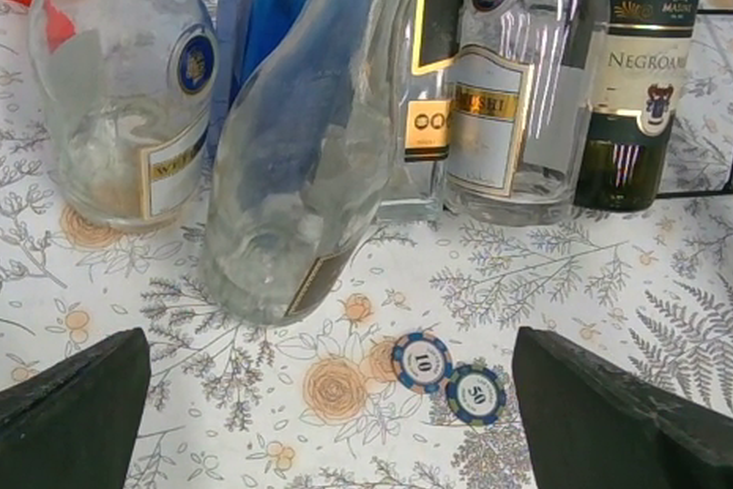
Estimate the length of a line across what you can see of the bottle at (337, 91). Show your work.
Actual size: about 5.7 cm
Opposite edges: (256, 71), (392, 106)
Size in pixels = sqrt((392 - 256)^2 + (106 - 71)^2) = 140 px
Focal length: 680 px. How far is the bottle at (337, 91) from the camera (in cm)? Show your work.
Depth = focal length * actual size / size in pixels = 680 * 5.7 / 140 = 27.7 cm
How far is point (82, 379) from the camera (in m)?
0.110
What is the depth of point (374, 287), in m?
0.449
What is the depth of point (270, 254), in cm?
32.9
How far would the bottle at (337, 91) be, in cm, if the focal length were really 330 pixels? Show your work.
Depth = focal length * actual size / size in pixels = 330 * 5.7 / 140 = 13.4 cm
